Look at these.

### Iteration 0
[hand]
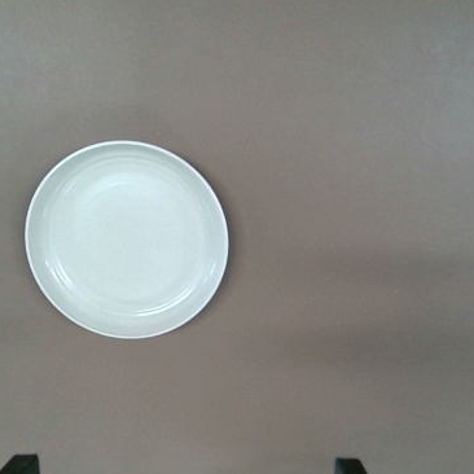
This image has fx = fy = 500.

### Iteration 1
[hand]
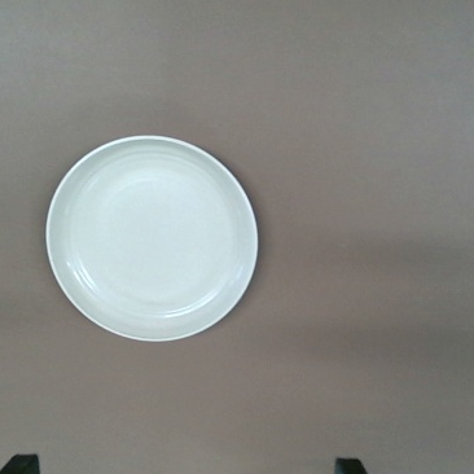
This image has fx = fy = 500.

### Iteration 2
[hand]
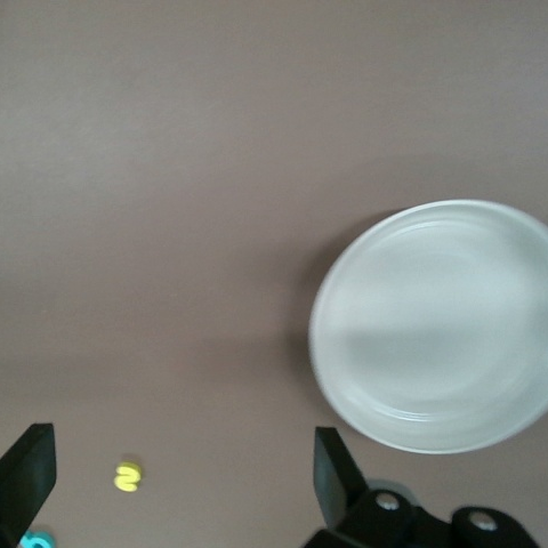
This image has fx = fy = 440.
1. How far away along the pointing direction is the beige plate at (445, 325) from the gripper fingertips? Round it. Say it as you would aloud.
Eighteen centimetres.
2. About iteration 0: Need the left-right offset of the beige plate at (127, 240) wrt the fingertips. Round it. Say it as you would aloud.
Nine centimetres to the left.
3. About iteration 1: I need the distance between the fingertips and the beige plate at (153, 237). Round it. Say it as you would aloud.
Thirty-five centimetres.
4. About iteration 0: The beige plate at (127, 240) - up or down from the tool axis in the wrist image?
Up.
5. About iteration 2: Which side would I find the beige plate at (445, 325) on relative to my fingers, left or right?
Right.
